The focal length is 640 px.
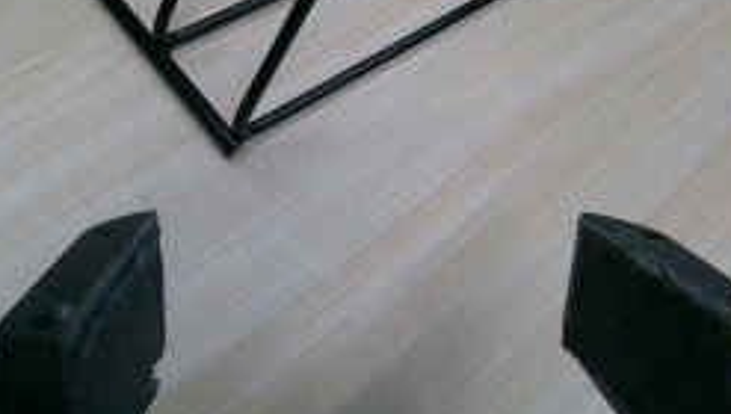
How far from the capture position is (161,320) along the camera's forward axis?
0.093 meters

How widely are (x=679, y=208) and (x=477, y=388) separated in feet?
0.249

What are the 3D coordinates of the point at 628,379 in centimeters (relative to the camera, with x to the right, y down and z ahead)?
(3.5, 2.3, 8.9)

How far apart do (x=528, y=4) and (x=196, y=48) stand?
0.099 m

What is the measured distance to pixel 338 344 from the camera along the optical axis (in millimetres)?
137

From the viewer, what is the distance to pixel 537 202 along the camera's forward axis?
16.4cm

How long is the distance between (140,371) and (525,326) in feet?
0.302

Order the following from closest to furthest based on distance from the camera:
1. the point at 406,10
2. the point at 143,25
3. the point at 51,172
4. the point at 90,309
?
the point at 90,309 < the point at 51,172 < the point at 143,25 < the point at 406,10

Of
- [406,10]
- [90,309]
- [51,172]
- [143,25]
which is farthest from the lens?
[406,10]

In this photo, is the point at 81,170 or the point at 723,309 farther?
the point at 81,170

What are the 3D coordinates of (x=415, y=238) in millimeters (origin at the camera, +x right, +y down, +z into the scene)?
(11, 7, 152)

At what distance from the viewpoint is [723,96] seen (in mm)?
194

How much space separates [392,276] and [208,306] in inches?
1.63

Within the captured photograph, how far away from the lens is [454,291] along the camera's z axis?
148mm

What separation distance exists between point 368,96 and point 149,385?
0.101 metres

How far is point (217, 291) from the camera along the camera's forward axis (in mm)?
136

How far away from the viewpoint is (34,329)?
0.064 metres

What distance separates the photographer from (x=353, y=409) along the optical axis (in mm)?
132

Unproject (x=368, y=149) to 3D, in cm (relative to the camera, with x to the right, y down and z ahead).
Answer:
(0.0, -1.4, 16.1)

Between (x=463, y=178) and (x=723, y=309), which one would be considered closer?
(x=723, y=309)

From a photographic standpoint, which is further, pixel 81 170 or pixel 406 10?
pixel 406 10

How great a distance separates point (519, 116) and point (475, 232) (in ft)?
0.126

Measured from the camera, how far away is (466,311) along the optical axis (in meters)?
0.147
